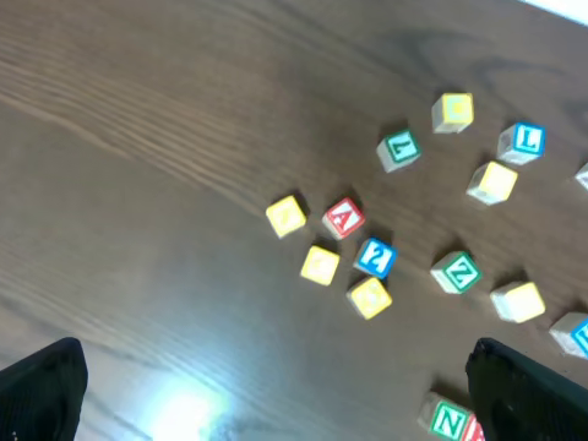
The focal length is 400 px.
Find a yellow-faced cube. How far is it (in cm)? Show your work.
Location: (370, 298)
Edges: (359, 283), (379, 312)
Size in the image = sqrt((379 - 359)^2 + (312 - 283)^2) = 35 px
True size: about 3.3 cm
Depth = focal length * true size / size in the image = 400 * 3.3 / 35 = 37.7 cm
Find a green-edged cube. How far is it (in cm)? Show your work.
Location: (457, 275)
Edges: (441, 284), (472, 260)
Size in the image = sqrt((472 - 441)^2 + (284 - 260)^2) = 39 px
True size: about 3.7 cm
Depth = focal length * true size / size in the image = 400 * 3.7 / 39 = 37.9 cm
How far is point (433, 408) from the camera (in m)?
0.37
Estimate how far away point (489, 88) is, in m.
0.44
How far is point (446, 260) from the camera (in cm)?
39.8
